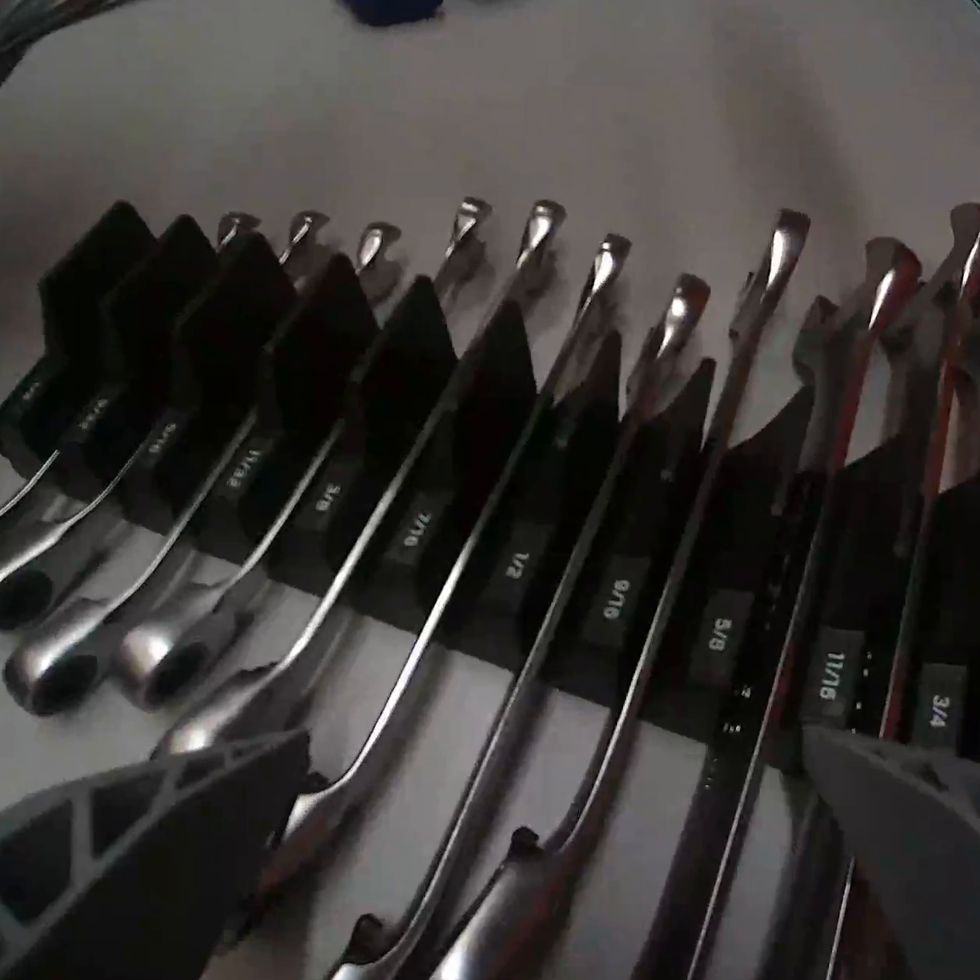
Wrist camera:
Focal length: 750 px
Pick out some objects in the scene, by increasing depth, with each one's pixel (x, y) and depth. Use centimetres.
- silver ratcheting wrench: [56, 666]; 12.8 cm
- silver ratcheting wrench: [174, 639]; 13.0 cm
- silver ratcheting wrench: [256, 702]; 13.0 cm

